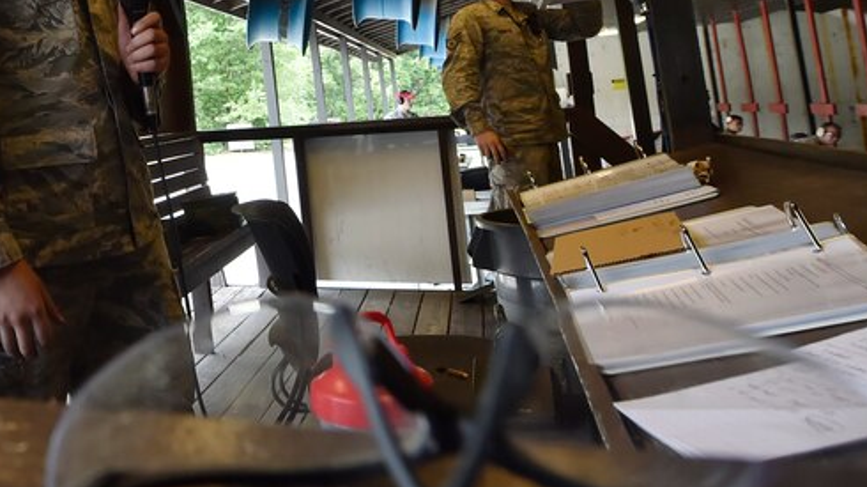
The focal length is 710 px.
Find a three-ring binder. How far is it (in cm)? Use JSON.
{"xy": [701, 257], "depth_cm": 72.2}
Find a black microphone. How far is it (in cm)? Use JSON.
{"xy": [133, 13], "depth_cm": 109.8}
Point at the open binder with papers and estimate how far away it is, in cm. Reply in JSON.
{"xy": [742, 289], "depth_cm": 64.2}
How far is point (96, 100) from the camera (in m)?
1.061
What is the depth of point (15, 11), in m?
1.020
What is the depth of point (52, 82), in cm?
102.6
